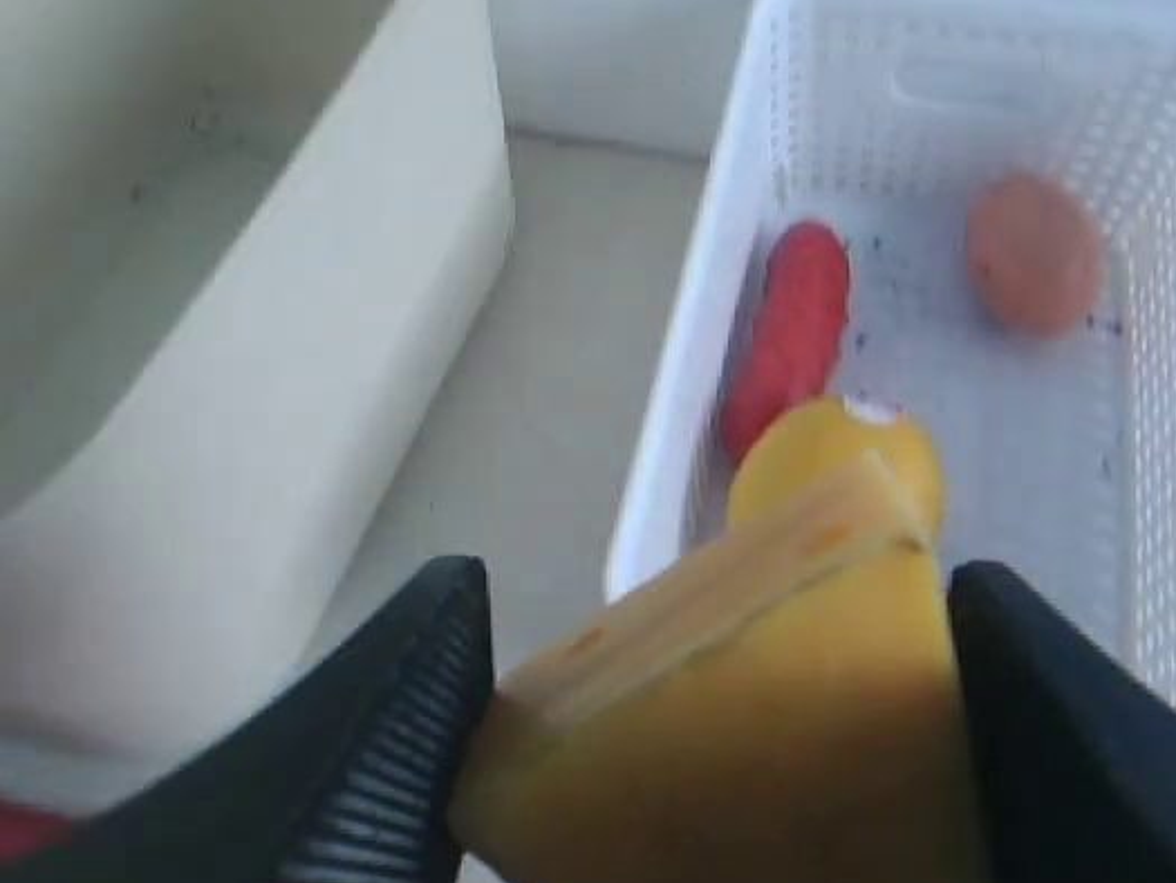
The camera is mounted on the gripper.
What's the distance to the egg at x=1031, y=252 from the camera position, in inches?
Around 13.9 inches

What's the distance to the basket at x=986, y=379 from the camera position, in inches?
Around 14.3 inches

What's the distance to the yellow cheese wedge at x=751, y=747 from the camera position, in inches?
Around 3.4 inches

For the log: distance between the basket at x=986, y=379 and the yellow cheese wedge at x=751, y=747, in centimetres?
Around 29.2 centimetres

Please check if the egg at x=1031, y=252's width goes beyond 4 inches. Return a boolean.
False

